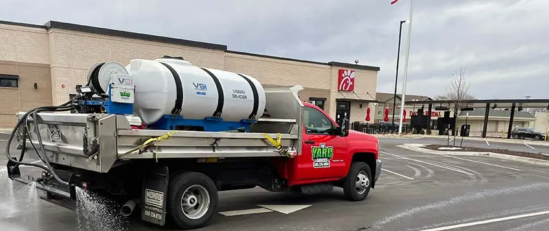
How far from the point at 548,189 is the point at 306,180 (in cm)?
804

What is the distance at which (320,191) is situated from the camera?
7.29 meters

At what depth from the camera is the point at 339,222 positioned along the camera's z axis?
20.5 feet

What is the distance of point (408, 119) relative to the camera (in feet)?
232

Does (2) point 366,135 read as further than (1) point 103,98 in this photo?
Yes

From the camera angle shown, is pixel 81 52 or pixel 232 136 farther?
pixel 81 52

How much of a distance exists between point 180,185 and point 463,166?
13967mm

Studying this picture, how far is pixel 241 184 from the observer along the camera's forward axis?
6.37 metres

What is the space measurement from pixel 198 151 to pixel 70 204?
5.84 feet

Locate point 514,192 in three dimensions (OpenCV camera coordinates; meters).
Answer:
(6.19, 1.99, 9.97)

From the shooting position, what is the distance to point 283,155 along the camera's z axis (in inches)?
248

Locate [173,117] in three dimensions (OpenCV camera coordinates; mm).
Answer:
(-1471, 28, 5570)

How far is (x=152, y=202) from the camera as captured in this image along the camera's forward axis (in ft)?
16.6

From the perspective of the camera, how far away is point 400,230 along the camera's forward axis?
5930 millimetres

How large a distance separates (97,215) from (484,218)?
6512 mm

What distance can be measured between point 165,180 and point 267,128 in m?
2.65

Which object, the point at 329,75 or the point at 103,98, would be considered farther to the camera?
the point at 329,75

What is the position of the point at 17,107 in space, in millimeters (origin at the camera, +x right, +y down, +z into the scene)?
(-15949, -482, 23503)

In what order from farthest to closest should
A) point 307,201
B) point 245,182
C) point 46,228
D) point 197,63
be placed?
point 197,63
point 307,201
point 245,182
point 46,228

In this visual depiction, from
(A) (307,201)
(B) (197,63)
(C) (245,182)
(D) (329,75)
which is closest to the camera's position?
(C) (245,182)

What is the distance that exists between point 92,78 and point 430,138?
35319 mm

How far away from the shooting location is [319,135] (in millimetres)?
7064

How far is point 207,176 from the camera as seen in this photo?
565 centimetres
